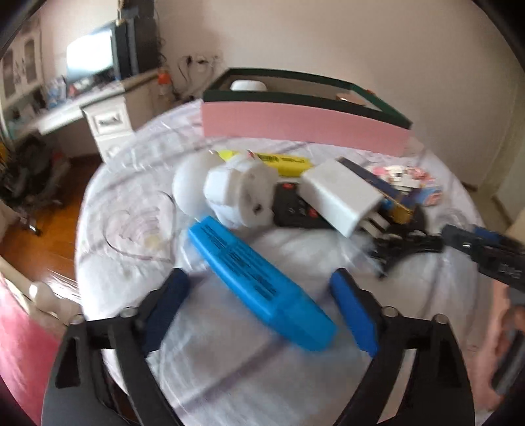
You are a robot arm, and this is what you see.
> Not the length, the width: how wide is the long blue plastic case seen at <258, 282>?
2.3 cm
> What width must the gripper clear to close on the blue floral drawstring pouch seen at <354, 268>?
no blue floral drawstring pouch visible
